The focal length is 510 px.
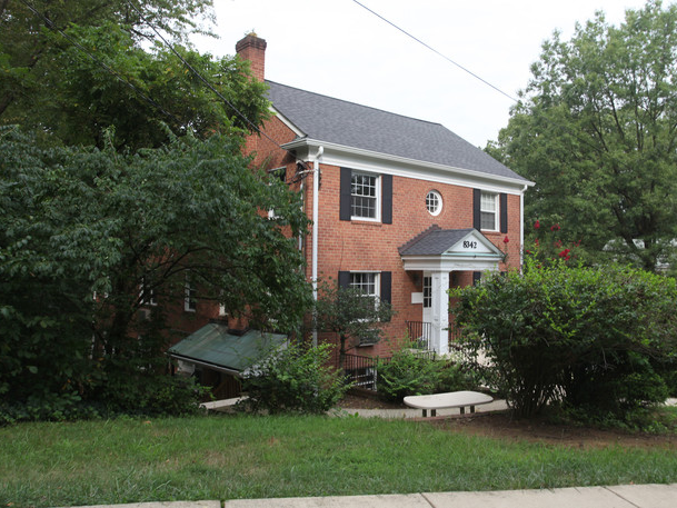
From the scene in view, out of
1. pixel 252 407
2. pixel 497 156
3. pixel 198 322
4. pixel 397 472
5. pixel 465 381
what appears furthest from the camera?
pixel 497 156

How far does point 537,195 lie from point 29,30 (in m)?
20.1

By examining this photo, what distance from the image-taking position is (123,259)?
826 centimetres

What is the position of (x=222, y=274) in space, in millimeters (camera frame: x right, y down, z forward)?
(-2061, 357, 9005)

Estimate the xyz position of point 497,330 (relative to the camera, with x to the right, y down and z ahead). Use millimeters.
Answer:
(2193, 1058, 6975)

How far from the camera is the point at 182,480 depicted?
4065 millimetres

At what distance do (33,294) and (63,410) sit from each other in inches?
65.2

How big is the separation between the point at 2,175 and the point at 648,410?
33.6ft

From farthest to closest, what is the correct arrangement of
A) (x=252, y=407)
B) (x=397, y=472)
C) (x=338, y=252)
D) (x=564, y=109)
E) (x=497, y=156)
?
(x=497, y=156) → (x=564, y=109) → (x=338, y=252) → (x=252, y=407) → (x=397, y=472)

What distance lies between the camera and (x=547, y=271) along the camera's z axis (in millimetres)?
7257

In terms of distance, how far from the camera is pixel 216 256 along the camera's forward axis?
8794 millimetres

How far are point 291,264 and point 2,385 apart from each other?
4651 millimetres

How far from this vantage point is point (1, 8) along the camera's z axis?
10.6 m

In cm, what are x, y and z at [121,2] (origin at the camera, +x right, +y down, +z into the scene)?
(-541, -626, 1260)

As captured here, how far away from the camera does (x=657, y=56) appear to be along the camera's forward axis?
2062 centimetres

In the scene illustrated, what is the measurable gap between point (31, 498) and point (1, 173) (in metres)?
5.23

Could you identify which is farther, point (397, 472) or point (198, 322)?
point (198, 322)

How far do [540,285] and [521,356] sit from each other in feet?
3.99

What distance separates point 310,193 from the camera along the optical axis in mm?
13702

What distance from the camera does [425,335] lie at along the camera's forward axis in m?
15.7

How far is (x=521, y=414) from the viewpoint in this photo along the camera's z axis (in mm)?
7796

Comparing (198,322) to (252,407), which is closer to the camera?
(252,407)

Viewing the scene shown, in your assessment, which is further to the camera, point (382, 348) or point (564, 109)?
point (564, 109)
